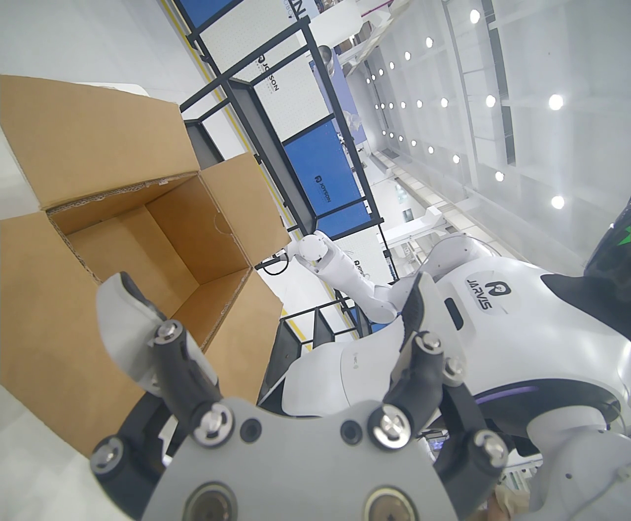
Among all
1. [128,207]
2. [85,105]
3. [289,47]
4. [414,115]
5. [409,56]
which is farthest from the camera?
[414,115]

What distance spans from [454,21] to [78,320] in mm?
6325

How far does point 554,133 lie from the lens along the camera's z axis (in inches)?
129.70

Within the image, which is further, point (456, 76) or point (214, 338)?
point (456, 76)

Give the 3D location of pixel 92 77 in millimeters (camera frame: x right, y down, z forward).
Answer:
(-1127, -1011, 1154)

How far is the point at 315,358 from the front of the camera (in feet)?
2.00

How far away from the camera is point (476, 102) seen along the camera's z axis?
418.1 cm

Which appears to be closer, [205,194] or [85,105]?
[85,105]

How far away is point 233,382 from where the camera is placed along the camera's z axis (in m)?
0.34

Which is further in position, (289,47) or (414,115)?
(414,115)

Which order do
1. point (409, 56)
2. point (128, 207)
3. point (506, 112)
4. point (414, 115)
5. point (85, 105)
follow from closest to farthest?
point (85, 105)
point (128, 207)
point (506, 112)
point (409, 56)
point (414, 115)

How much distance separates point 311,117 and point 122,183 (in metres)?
2.94

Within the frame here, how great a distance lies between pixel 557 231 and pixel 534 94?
2290 millimetres

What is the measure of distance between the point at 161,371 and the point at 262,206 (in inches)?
19.31

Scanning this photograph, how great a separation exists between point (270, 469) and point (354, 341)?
58.0 centimetres

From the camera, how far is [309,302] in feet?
10.03

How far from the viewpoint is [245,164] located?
50.0 centimetres

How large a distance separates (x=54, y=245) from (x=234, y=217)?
332 mm

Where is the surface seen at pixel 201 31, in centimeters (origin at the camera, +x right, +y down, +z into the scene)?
(-105.0, -246.4, 231.7)

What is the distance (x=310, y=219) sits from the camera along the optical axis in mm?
1268

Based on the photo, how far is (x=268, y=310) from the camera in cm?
51.9

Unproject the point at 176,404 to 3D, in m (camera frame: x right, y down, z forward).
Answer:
(-0.036, 0.041, 0.066)

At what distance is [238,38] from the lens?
2347 millimetres
